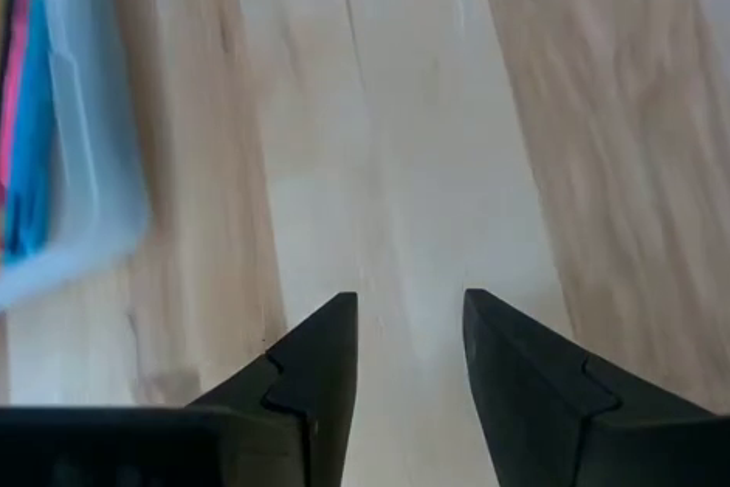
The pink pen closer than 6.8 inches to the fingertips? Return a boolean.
false
